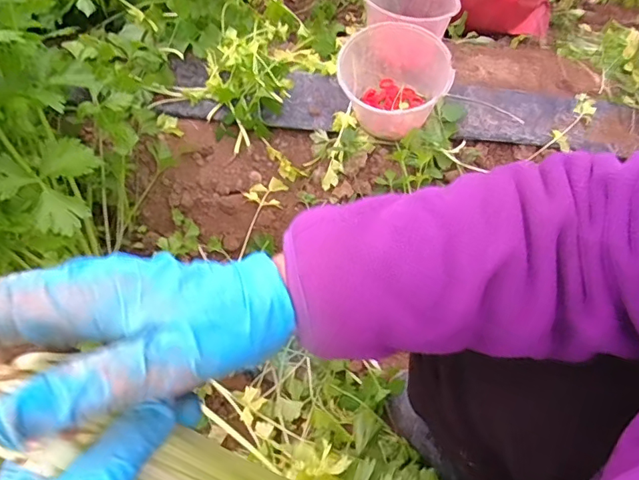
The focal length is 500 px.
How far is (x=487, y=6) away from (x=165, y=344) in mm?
952

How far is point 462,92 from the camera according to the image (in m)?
0.788

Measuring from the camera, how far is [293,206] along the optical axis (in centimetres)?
78.4

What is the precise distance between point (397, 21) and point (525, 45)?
1.218ft

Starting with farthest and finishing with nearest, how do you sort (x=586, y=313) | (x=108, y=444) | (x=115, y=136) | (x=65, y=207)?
(x=115, y=136) > (x=65, y=207) > (x=586, y=313) > (x=108, y=444)

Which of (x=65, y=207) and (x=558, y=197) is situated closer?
(x=558, y=197)

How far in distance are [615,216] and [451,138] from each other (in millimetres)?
533

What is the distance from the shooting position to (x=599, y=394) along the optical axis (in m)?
0.304

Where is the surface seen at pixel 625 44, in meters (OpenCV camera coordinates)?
(0.585, -0.373, 0.880)

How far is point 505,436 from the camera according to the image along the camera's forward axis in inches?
14.34

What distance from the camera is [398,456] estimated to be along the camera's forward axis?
0.649 m

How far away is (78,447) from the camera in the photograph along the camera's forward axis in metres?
0.224

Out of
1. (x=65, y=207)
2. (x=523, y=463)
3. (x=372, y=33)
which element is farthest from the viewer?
(x=372, y=33)

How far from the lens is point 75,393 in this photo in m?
0.197

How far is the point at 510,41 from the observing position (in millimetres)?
942

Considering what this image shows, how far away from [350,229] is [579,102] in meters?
0.658

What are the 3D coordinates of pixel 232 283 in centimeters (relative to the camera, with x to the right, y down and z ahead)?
(-3.9, 2.0, 24.3)

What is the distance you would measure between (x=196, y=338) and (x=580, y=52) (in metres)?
0.949

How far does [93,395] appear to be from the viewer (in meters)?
0.200

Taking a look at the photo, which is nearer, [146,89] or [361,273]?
[361,273]

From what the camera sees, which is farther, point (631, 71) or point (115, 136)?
point (631, 71)

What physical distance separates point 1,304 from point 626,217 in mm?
283

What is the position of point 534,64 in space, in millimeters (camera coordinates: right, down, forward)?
(384, -313, 842)
